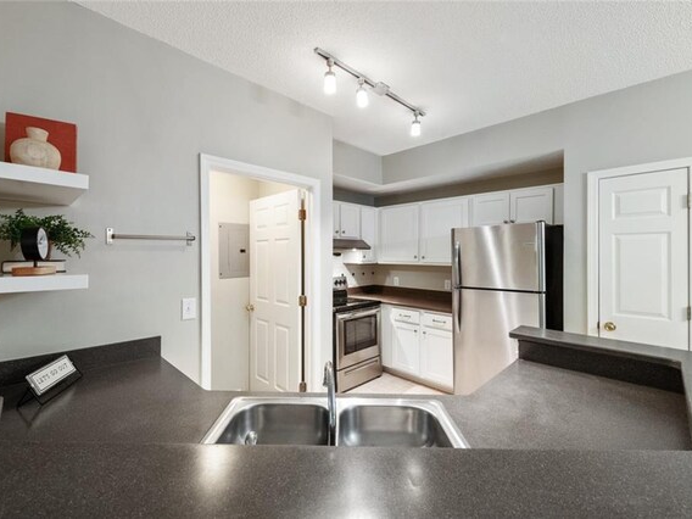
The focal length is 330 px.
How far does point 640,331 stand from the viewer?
228cm

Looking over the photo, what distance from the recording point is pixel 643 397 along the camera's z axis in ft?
4.14

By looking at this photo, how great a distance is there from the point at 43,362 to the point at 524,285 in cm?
302

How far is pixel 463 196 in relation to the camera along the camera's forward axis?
11.6ft

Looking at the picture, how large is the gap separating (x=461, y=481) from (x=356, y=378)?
3.06 m

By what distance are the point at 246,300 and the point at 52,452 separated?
9.12ft

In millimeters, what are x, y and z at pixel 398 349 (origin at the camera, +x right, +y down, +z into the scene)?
(587, 1004, 3691)

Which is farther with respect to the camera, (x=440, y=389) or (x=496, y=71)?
(x=440, y=389)

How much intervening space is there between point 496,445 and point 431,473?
0.50 meters

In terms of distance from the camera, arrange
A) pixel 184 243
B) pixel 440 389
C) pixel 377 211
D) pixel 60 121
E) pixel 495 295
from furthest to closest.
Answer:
1. pixel 377 211
2. pixel 440 389
3. pixel 495 295
4. pixel 184 243
5. pixel 60 121

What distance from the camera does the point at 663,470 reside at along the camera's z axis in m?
0.59

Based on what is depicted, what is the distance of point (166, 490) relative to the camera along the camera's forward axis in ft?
1.65

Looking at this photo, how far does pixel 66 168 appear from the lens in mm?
1323

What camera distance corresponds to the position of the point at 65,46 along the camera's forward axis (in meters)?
1.48

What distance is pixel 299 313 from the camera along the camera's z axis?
8.69ft

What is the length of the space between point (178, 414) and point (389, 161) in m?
3.31

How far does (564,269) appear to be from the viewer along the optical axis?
2625mm

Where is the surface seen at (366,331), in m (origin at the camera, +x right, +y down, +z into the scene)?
(0.21, 0.80, 3.61)

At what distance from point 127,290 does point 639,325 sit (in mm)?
3188

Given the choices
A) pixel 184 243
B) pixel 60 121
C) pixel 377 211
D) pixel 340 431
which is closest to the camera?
pixel 340 431

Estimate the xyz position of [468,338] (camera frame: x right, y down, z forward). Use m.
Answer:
(1.09, 0.70, 2.96)

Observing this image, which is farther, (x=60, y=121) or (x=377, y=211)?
(x=377, y=211)

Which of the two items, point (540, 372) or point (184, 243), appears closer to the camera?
point (540, 372)
